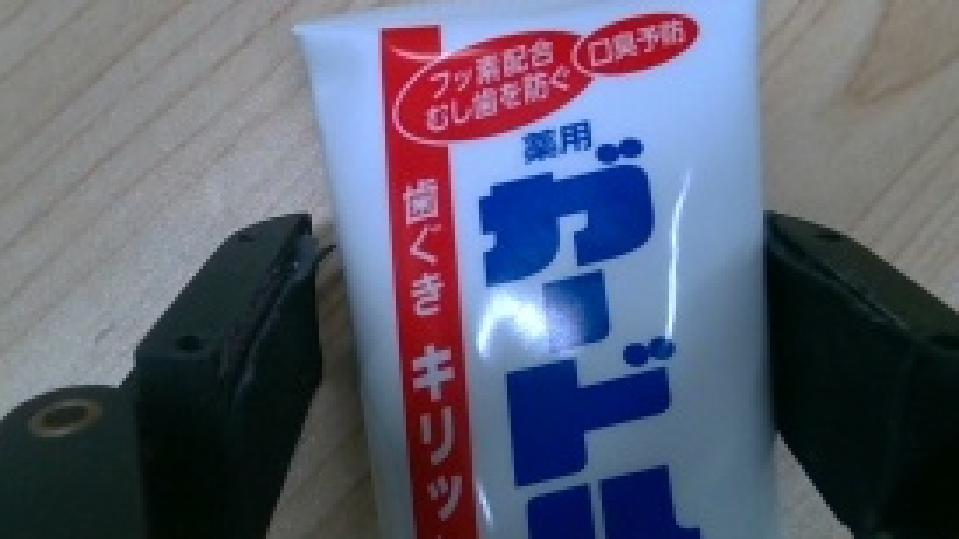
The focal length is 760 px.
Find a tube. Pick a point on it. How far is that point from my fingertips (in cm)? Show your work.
Where the fingertips would meet: pixel (516, 238), depth ≈ 11.2 cm
Tube: pixel (565, 330), depth ≈ 8.3 cm
Ahead = object depth - fingertip depth = 8.3 - 11.2 = -2.9 cm
Right of the fingertips ≈ 0.3 cm
Down from the fingertips ≈ 1.0 cm
Straight-line distance = √(ahead² + right² + down²) = √((-2.9)² + 0.3² + 1.0²) = 3.1 cm
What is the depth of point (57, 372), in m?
0.108
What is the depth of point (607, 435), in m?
0.080
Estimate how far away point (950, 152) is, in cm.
10.7
